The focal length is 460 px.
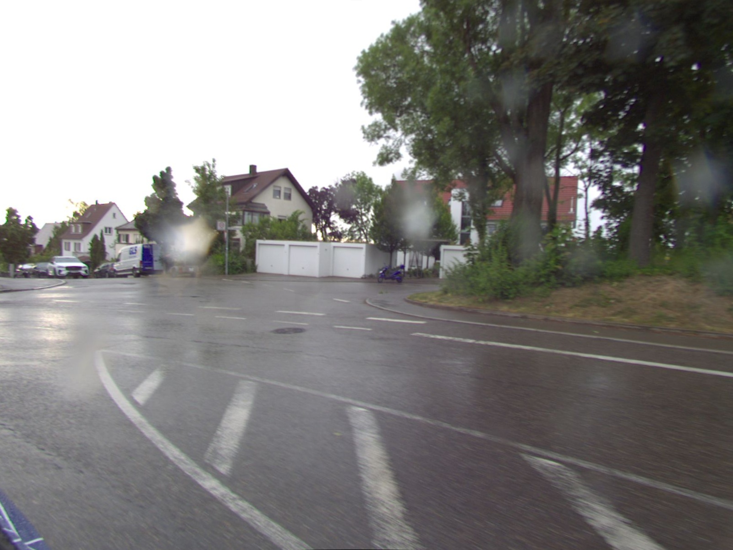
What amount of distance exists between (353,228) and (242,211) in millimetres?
18031

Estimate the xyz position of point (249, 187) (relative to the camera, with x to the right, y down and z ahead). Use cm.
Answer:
(-1209, -881, 4695)

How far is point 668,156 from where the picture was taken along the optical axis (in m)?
13.2

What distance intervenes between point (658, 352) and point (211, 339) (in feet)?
24.3

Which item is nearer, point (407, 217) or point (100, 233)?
point (407, 217)

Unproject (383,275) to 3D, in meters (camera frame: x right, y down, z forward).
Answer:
(1.13, 0.05, 31.60)

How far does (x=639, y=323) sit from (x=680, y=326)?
0.65 metres

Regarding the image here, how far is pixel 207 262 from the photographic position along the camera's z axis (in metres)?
34.4

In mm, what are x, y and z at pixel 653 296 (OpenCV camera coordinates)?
(6123, 450, 9852)

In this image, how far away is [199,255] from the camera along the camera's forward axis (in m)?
36.0

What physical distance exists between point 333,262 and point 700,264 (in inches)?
1070

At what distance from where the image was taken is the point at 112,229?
257 ft

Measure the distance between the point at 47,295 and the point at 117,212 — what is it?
225ft

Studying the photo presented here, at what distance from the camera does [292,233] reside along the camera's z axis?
1551 inches

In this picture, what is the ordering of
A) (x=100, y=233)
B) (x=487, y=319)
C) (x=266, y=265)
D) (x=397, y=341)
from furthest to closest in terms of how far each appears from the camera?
(x=100, y=233)
(x=266, y=265)
(x=487, y=319)
(x=397, y=341)

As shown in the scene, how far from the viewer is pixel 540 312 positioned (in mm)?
10354

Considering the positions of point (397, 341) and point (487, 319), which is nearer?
point (397, 341)

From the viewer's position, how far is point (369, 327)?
9471mm

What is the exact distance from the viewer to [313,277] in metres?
34.5

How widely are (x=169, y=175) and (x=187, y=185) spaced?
4.21 metres

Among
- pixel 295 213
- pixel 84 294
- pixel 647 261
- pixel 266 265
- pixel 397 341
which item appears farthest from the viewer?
pixel 295 213

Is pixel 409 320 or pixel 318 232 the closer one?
pixel 409 320

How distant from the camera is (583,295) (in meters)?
10.8
